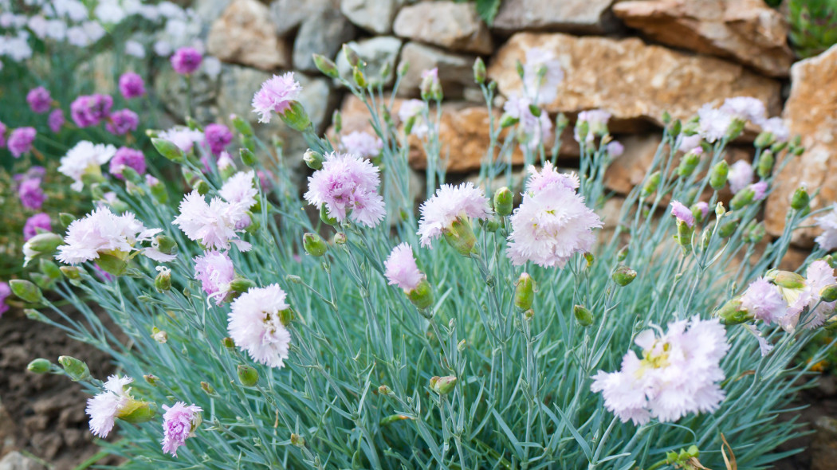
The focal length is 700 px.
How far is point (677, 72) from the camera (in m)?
0.77
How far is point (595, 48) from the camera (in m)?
0.81
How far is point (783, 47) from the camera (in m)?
0.74
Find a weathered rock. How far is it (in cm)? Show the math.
Position in the image: (631, 78)
Edge pixels: (493, 63), (776, 93)
Span in pixels = √((776 - 493)² + (93 - 63)²) = 285 px
Physical span ≈ 32.2 cm
Distance = focal length · physical span / span in pixels = 700 · 32.2 / 285 = 79.1 cm
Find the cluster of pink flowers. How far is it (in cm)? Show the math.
Position in the image: (667, 374)
Edge pixels: (605, 405), (725, 342)
Span in pixels = √((725 - 605)² + (405 - 342)²) = 136 px
Physical span ≈ 5.4 cm
Distance = focal length · physical span / span in pixels = 700 · 5.4 / 136 = 27.8 cm
